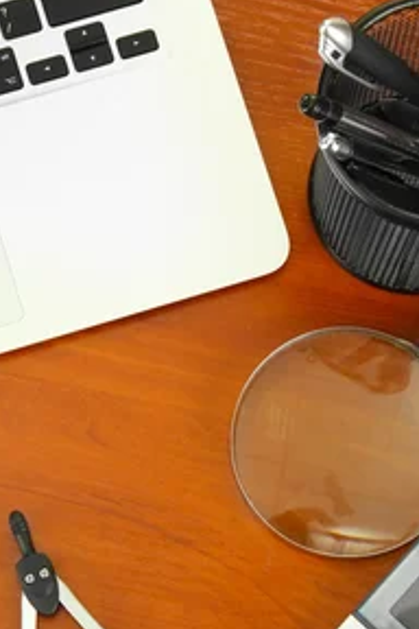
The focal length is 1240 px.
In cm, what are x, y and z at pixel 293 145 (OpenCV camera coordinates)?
(4, -8, 62)

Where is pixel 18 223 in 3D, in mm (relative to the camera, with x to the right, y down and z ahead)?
(-91, -43, 596)

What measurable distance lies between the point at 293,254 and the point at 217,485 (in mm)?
119

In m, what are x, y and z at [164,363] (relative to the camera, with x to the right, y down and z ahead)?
(-0.02, 0.02, 0.60)

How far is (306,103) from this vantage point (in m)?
0.49

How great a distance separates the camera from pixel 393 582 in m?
0.55

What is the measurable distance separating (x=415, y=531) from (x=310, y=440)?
67mm

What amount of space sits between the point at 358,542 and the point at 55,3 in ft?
0.96

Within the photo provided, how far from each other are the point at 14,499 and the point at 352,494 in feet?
0.53

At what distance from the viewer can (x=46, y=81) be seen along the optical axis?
0.60 m

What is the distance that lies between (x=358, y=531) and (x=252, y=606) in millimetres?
62

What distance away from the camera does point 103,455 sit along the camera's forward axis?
1.93 ft

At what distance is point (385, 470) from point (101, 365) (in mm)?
146

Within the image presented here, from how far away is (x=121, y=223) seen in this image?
0.60 meters

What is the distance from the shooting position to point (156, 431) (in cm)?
59

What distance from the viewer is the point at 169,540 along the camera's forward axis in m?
0.58

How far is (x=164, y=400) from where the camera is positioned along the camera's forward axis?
0.59 m

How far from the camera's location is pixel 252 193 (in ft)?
1.97
